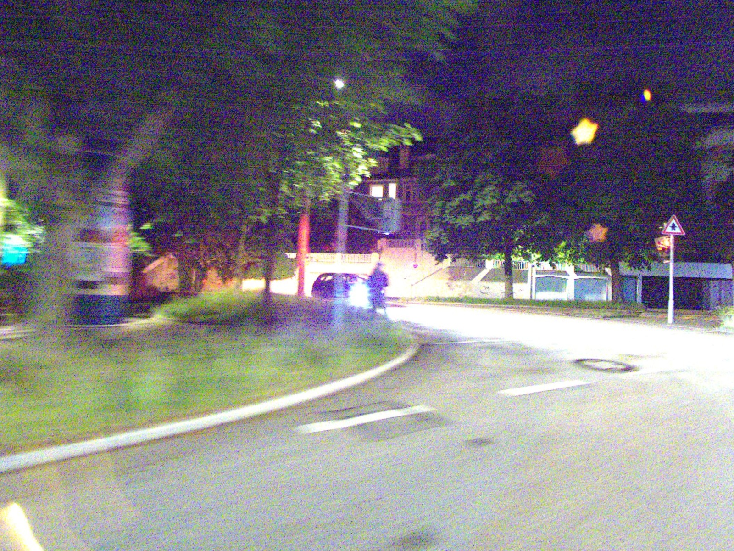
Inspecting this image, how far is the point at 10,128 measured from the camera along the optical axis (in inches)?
223

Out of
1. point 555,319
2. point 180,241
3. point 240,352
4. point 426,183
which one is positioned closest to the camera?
point 240,352

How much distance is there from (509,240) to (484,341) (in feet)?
72.4

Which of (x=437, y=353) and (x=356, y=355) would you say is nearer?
(x=356, y=355)

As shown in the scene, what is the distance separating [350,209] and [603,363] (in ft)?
135

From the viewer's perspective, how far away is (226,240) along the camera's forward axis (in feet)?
131

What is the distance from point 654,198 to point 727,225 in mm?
4524

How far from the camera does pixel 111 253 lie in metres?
10.0

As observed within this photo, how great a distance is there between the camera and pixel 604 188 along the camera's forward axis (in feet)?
78.2

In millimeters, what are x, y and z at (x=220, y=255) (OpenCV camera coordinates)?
(-13162, -1711, 41050)

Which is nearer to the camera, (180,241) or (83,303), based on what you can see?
(83,303)

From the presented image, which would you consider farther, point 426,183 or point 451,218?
point 426,183

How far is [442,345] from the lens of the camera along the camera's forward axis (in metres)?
9.60

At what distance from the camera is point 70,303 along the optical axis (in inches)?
378

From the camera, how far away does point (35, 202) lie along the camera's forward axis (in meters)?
5.63

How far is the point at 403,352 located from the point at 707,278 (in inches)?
1547

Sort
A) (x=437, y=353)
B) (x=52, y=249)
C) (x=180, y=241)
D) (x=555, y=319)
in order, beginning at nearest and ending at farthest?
(x=52, y=249) → (x=437, y=353) → (x=555, y=319) → (x=180, y=241)

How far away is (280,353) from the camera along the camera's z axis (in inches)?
276

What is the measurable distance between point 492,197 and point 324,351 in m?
17.8

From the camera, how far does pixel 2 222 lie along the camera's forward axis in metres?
15.6

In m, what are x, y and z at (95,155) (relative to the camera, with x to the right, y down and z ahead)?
(-5.78, -2.45, 9.80)

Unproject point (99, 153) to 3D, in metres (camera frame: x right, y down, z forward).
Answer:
(-5.69, -2.50, 9.80)

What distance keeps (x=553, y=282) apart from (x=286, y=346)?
33146 mm
